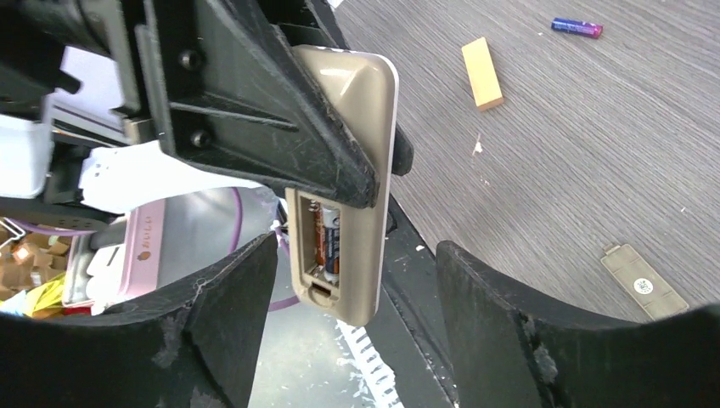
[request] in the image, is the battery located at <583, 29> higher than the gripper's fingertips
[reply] Yes.
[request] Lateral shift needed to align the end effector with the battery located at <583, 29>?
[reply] 205 mm to the right to line up with the battery located at <583, 29>.
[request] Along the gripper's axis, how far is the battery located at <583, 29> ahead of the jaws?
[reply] 253 mm.
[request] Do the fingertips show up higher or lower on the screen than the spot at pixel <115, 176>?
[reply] In the picture, the fingertips appear lower than the spot at pixel <115, 176>.
